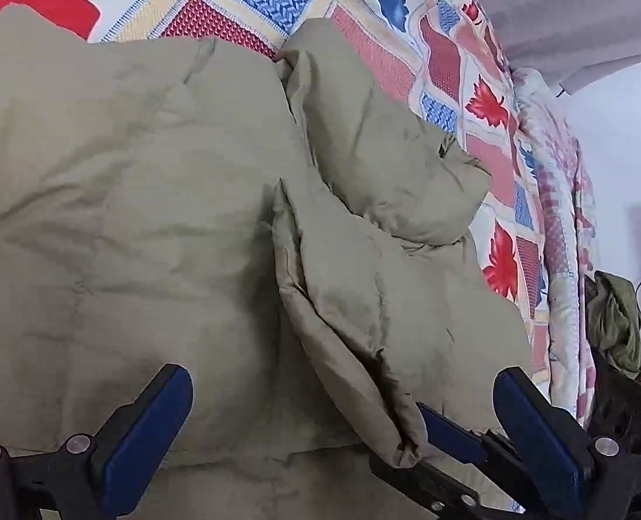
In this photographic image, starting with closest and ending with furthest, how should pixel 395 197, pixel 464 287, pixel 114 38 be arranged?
pixel 114 38, pixel 395 197, pixel 464 287

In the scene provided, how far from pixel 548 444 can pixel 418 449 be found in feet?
0.28

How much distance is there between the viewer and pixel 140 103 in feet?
0.43

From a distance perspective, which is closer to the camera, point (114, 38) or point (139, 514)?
point (139, 514)

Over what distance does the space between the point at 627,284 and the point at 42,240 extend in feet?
3.27

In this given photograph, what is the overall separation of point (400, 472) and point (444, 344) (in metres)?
0.14

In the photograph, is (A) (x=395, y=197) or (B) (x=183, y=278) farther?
(A) (x=395, y=197)

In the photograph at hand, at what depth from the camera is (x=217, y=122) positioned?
0.546 ft

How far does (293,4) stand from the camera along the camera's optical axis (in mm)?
276

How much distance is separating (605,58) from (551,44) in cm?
20.2

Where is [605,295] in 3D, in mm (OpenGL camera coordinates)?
(647, -79, -634)

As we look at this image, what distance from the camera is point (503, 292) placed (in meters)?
0.46

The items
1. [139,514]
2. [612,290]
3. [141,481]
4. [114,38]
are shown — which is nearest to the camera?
[141,481]

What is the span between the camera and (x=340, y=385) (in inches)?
5.78

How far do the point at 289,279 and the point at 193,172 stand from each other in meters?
0.06

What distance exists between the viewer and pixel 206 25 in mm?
217

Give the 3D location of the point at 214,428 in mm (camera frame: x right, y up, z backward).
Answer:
(-46, -72, -138)

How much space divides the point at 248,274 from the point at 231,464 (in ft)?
0.30

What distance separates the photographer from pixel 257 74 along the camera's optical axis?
19.3 centimetres

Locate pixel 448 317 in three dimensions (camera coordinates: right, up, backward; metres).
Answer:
(0.102, -0.046, -0.276)

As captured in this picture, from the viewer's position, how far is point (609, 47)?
698 mm

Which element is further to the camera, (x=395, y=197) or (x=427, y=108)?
(x=427, y=108)

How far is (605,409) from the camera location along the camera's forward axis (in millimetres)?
535
